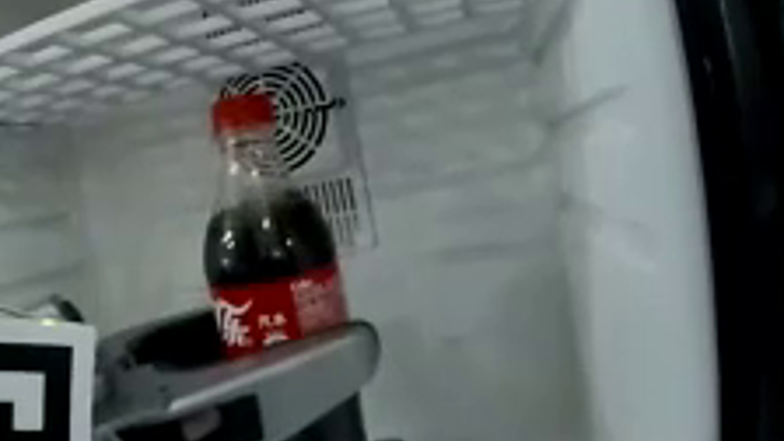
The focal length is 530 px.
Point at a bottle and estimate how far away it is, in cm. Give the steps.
Position in the image: (271, 246)
Endpoints: (209, 232), (318, 210)
Apparent size = √((318 − 209)² + (232 − 210)²) = 111 px
Physical size ≈ 5.1 cm
Distance = focal length × physical size ÷ apparent size = 530 × 5.1 ÷ 111 = 24.4 cm
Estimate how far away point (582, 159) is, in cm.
22.5
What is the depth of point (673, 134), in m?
0.130
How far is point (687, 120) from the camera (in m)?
0.124
